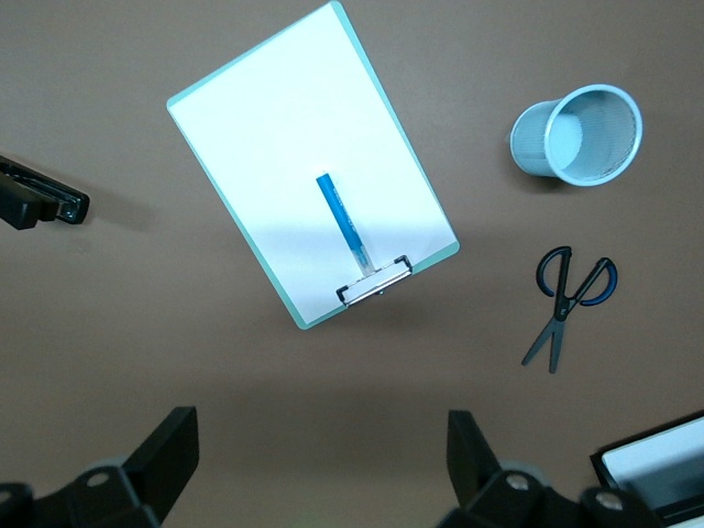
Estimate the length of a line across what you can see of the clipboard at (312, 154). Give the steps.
Actual size ≈ 30.2 cm
Edge pixels: (250, 50), (389, 283)
Size in pixels = √((389 − 250)² + (283 − 50)²) = 271 px
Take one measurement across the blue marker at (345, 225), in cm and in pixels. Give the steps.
Actual size ≈ 12.8 cm
Edge pixels: (321, 176), (370, 274)
Size in pixels = √((370 − 321)² + (274 − 176)²) = 110 px
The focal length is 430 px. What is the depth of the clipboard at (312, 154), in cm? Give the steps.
Distance = focal length × actual size / size in pixels = 430 × 30.2 / 271 = 47.9 cm
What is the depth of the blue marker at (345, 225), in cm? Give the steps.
Distance = focal length × actual size / size in pixels = 430 × 12.8 / 110 = 50.0 cm
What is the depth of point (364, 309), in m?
0.528
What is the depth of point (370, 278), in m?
0.513
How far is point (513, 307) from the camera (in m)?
0.525
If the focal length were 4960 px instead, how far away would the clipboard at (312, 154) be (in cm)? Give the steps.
Distance = focal length × actual size / size in pixels = 4960 × 30.2 / 271 = 552.7 cm
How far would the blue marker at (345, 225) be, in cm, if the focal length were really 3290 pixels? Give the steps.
Distance = focal length × actual size / size in pixels = 3290 × 12.8 / 110 = 382.8 cm
